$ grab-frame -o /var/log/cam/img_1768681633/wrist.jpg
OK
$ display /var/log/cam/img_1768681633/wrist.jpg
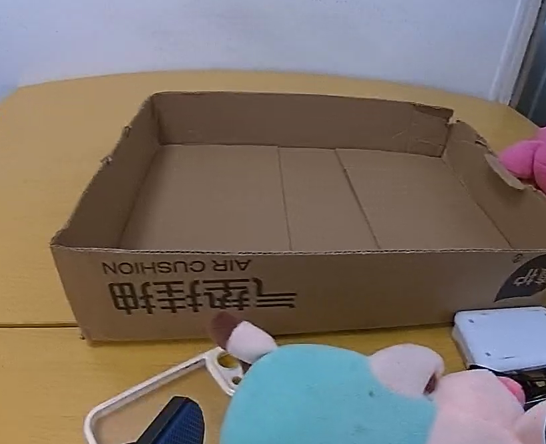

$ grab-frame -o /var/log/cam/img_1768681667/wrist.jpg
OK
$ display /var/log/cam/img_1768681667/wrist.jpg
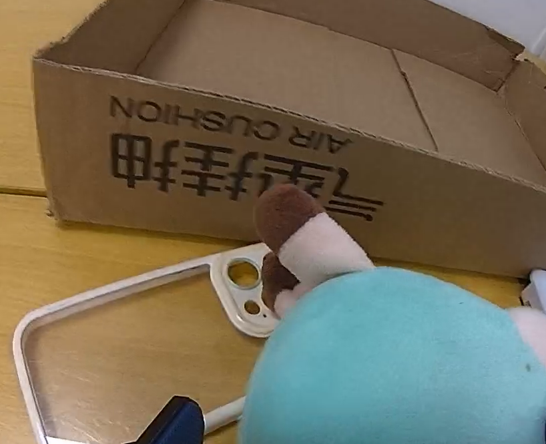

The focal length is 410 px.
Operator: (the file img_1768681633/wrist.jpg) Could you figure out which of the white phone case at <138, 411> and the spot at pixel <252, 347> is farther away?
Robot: The white phone case at <138, 411>.
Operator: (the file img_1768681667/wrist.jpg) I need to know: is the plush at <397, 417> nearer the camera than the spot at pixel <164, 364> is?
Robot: Yes.
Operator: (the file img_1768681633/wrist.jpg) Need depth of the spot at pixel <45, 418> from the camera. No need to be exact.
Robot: 9 inches.
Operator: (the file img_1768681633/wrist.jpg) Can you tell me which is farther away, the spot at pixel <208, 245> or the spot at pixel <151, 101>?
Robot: The spot at pixel <151, 101>.
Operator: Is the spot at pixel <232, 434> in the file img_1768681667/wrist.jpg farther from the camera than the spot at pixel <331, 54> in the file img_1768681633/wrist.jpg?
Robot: No.
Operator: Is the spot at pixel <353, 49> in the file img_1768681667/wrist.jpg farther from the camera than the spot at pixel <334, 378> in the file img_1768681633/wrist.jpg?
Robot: Yes.
